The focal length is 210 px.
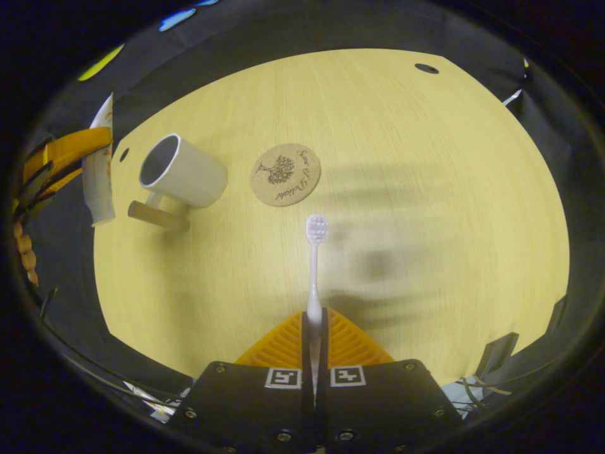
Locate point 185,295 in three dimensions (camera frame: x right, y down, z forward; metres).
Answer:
(-0.171, 0.107, 0.251)

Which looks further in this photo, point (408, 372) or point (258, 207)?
point (258, 207)

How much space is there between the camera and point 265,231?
0.242 m

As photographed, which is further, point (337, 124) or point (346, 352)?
point (337, 124)

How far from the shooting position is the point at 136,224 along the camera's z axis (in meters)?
0.321

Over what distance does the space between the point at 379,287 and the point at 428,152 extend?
0.201m

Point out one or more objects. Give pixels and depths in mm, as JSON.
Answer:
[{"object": "white cylindrical cup", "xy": [182, 171], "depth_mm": 194}, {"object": "pale wooden desktop", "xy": [414, 189], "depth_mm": 211}, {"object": "round cork coaster", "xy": [285, 174], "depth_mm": 252}]

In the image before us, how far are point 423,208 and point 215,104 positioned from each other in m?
0.457

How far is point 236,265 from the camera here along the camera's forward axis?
24.1 cm

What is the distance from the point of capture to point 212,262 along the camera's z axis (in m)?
0.250

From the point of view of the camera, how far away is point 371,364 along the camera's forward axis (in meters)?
0.072

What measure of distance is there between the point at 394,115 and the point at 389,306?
286 mm

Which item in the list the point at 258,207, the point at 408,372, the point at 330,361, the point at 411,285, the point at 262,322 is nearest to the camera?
the point at 408,372

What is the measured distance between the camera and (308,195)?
23.9 centimetres

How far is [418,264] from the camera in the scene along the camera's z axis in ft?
0.626

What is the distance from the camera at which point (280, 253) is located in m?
0.231

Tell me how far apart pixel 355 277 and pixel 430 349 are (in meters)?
0.136

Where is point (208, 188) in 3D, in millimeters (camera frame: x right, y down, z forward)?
(-120, -59, 247)
